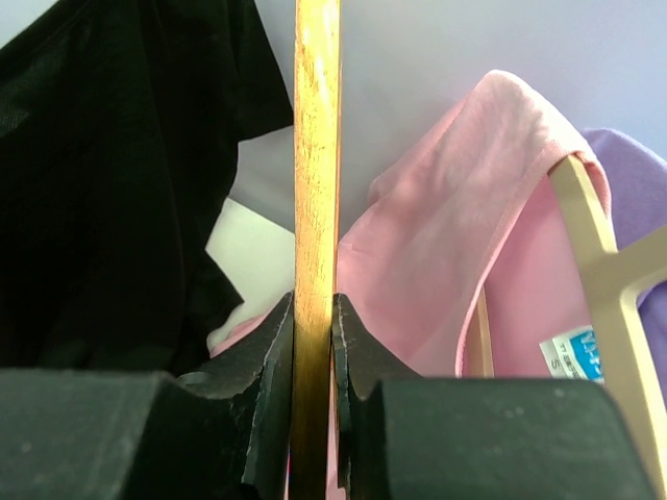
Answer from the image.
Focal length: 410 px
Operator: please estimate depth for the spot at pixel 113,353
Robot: around 41.3 centimeters
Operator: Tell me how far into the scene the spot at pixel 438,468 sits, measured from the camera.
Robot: around 3.0 centimeters
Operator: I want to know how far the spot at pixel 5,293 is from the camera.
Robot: around 27.1 centimeters
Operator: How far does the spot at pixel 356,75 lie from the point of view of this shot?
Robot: around 38.8 centimeters
